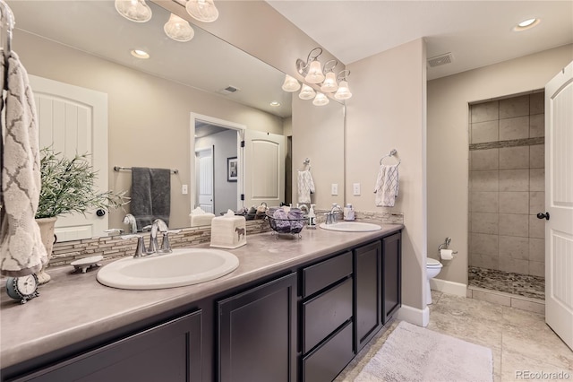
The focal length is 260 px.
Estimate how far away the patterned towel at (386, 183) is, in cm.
223.6
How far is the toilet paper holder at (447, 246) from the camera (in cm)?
292.0
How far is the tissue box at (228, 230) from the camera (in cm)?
135.9
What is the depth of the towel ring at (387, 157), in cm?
233.8
